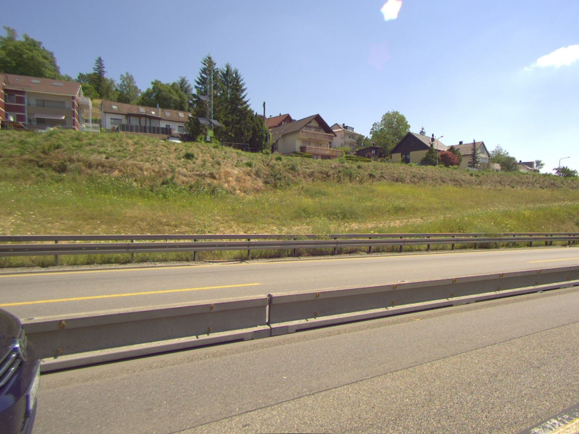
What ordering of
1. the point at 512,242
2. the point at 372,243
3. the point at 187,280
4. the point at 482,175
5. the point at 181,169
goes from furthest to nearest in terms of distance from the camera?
1. the point at 482,175
2. the point at 181,169
3. the point at 512,242
4. the point at 372,243
5. the point at 187,280

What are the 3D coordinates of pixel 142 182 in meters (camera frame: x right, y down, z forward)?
(-12.09, -2.72, 29.75)

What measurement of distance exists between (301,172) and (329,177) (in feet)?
12.8

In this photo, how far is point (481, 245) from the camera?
804 inches

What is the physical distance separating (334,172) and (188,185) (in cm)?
2246

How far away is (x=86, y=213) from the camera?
20903 mm

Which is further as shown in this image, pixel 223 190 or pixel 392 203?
pixel 392 203

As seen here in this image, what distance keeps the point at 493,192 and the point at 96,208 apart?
51.0 metres

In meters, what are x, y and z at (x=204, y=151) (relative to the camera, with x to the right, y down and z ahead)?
(-9.02, -6.68, 38.25)

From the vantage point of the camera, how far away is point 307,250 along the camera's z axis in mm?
14662

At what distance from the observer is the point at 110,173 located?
102 ft

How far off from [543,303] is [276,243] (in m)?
8.86

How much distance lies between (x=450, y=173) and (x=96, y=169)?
51.8 meters

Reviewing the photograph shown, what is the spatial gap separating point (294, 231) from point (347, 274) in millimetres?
4766

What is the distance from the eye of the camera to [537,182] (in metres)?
67.5

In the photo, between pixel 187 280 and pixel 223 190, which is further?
pixel 223 190

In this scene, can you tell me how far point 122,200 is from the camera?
26648 mm

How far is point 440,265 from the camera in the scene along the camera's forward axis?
37.9 ft

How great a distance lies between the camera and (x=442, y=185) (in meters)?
53.1

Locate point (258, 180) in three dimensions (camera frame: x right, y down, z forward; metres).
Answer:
(-3.32, -3.79, 38.50)

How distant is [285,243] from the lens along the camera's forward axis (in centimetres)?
1382

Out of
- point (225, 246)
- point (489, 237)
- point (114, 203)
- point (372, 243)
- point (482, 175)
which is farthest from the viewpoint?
point (482, 175)

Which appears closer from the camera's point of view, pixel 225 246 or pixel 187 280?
pixel 187 280
